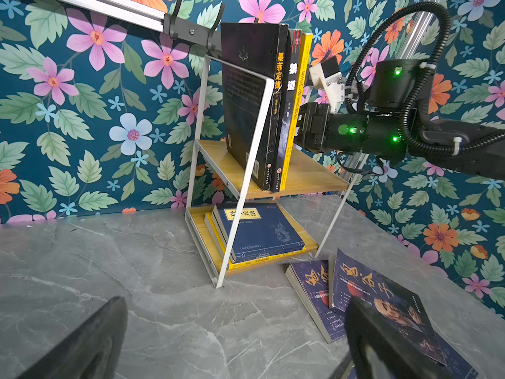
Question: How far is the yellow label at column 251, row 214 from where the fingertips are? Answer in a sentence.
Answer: The straight-line distance between the gripper tips and the yellow label at column 251, row 214 is 17.1 in.

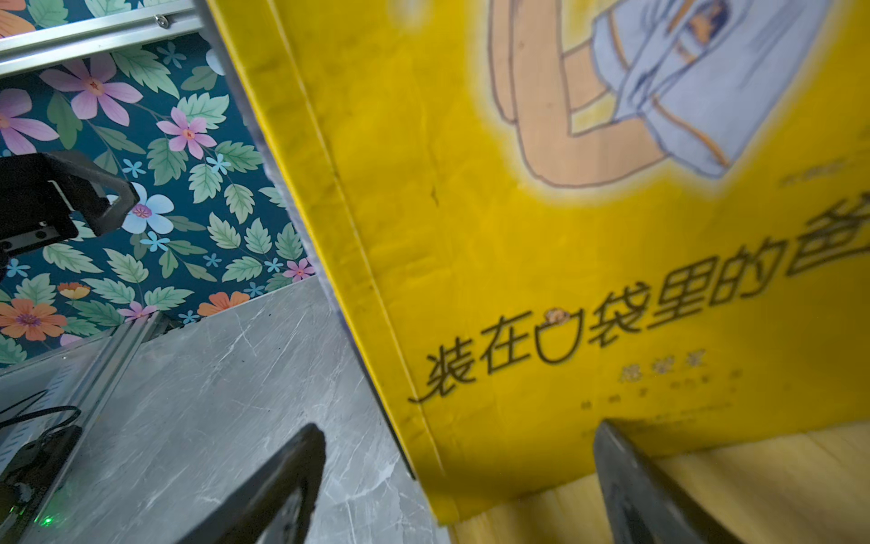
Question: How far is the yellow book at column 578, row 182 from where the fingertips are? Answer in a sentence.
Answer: The straight-line distance between the gripper tips and the yellow book at column 578, row 182 is 3.0 in.

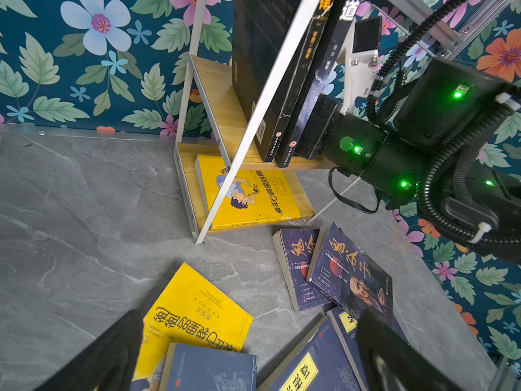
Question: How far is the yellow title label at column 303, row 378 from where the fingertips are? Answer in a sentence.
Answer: The straight-line distance between the gripper tips and the yellow title label at column 303, row 378 is 13.2 in.

